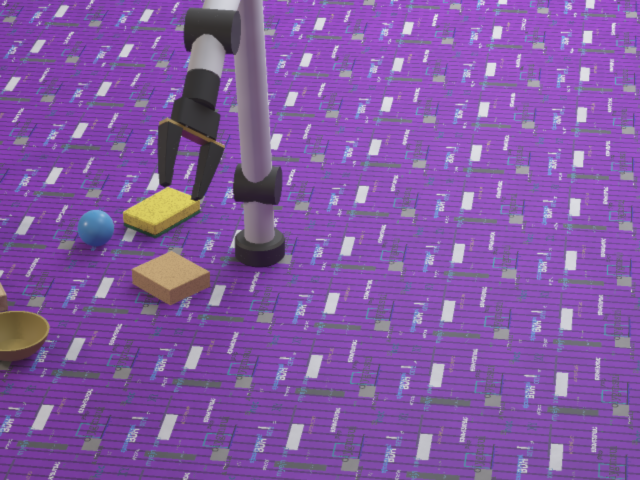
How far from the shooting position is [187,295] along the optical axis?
2.919m

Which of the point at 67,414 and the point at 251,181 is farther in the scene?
the point at 251,181

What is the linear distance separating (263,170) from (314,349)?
0.303 metres

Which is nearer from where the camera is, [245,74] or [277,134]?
[245,74]

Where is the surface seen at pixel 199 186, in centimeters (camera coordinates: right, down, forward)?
(-15.4, -6.9, 250.5)

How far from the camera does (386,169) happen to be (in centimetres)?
327.8

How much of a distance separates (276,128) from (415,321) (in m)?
0.680

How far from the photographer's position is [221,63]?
256.1cm

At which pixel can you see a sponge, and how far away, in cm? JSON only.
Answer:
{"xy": [161, 212], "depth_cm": 309.9}

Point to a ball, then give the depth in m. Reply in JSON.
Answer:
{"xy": [95, 228], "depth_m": 3.024}

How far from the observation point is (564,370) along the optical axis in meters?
2.737

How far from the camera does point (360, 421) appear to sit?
263.4cm

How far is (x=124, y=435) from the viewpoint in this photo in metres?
2.611

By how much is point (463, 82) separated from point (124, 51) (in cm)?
65.3

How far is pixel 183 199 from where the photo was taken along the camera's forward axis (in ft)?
10.291

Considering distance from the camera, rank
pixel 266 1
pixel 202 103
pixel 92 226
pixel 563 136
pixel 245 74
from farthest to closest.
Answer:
1. pixel 266 1
2. pixel 563 136
3. pixel 92 226
4. pixel 245 74
5. pixel 202 103

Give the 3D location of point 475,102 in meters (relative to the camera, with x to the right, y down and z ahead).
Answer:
(0.279, -0.246, 3.502)

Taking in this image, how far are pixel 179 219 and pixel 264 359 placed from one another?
0.422 metres

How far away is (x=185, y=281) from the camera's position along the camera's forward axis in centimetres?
290.9
